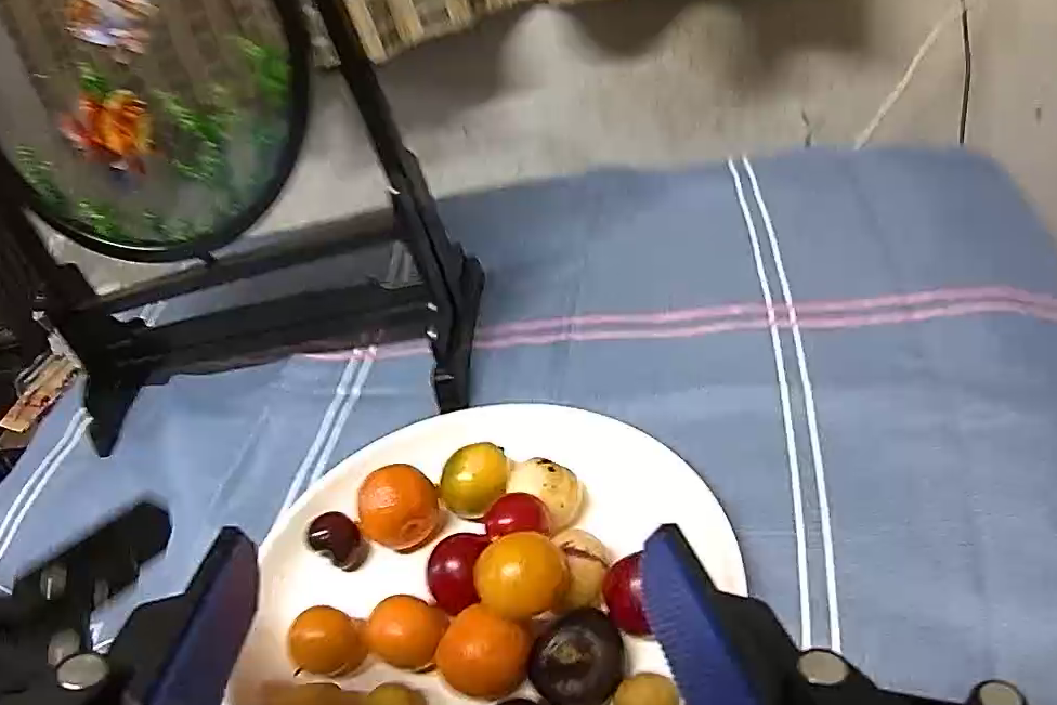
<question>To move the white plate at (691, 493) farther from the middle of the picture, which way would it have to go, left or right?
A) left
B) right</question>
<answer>B)</answer>
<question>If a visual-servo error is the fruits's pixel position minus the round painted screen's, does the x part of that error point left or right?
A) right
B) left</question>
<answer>A)</answer>
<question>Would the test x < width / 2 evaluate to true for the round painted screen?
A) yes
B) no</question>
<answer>A)</answer>
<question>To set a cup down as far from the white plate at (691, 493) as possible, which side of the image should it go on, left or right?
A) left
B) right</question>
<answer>A)</answer>
